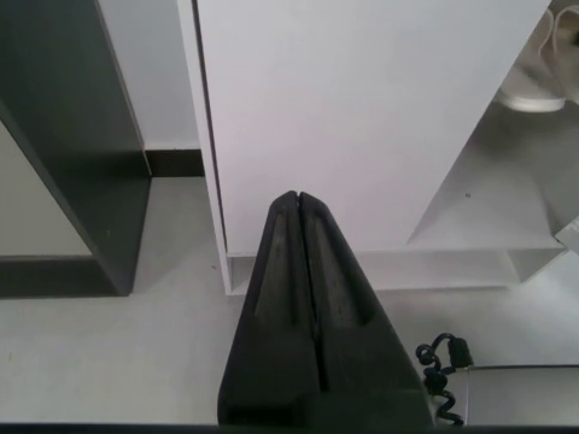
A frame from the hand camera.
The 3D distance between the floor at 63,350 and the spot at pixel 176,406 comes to 17.7 centimetres.
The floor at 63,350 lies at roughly 51.1 centimetres from the camera.
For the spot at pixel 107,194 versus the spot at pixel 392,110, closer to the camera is the spot at pixel 392,110.
